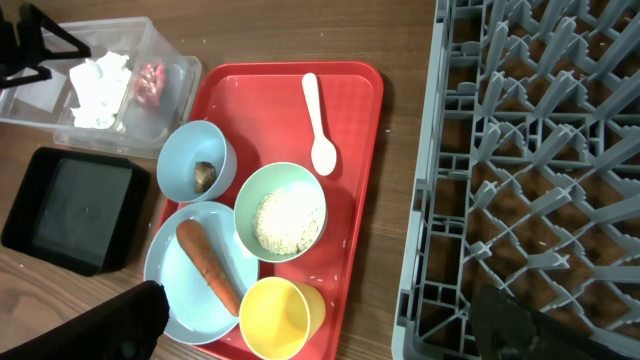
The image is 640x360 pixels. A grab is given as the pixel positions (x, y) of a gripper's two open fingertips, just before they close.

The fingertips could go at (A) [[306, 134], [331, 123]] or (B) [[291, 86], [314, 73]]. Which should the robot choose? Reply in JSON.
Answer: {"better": "A", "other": "off_balance"}

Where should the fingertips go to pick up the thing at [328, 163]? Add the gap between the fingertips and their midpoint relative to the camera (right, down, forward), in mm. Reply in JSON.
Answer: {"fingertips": [[304, 127], [330, 118]], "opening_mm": 38, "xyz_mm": [1, -76, 444]}

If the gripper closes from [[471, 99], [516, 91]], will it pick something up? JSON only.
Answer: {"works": true}

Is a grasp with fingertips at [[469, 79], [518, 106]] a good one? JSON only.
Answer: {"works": true}

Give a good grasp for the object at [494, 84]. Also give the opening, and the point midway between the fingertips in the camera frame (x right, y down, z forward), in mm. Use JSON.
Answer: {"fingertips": [[474, 92], [510, 99]], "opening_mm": 34, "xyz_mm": [182, -86, 334]}

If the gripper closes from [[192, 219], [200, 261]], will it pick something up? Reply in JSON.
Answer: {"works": false, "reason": "finger_hits_object"}

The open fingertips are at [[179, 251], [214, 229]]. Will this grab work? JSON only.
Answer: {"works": true}

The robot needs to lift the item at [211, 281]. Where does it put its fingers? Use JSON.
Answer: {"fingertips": [[180, 257], [218, 239]]}

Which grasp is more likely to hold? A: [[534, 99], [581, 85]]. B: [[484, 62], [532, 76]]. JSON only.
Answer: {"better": "A", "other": "misses"}

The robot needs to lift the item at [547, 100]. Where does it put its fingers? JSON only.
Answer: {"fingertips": [[530, 85], [586, 100]]}

